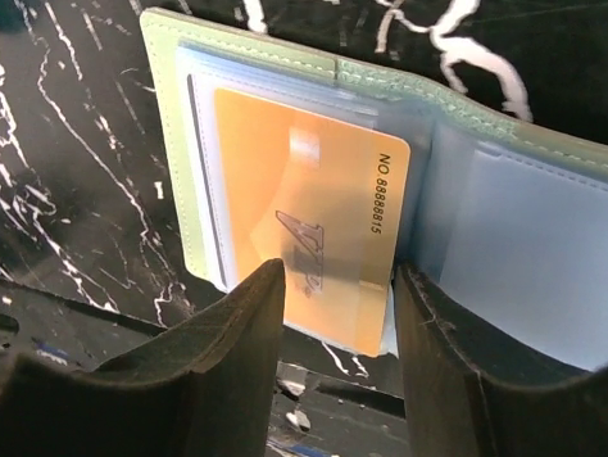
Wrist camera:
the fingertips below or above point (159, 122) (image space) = below
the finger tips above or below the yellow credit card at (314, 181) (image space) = below
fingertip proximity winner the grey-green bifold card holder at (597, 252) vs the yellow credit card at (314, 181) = the yellow credit card
